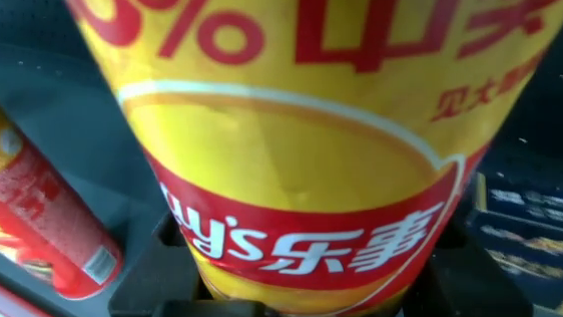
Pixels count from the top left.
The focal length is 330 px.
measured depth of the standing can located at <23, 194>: 0.219 meters
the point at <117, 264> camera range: 0.323 meters
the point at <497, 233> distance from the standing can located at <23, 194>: 0.329 meters
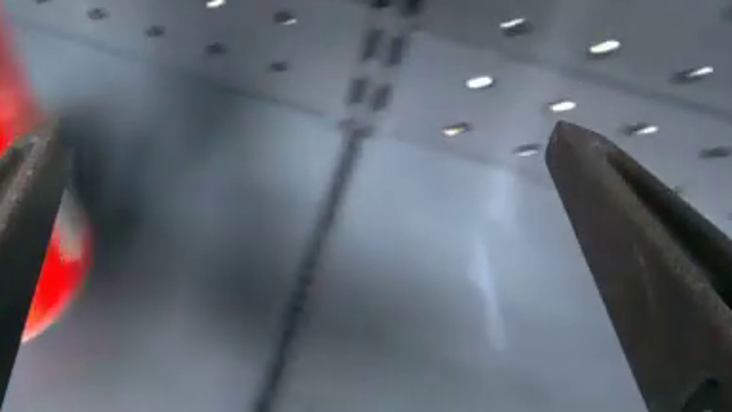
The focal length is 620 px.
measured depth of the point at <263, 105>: 0.223 meters
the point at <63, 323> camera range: 0.191 meters
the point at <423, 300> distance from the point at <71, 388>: 0.115 meters
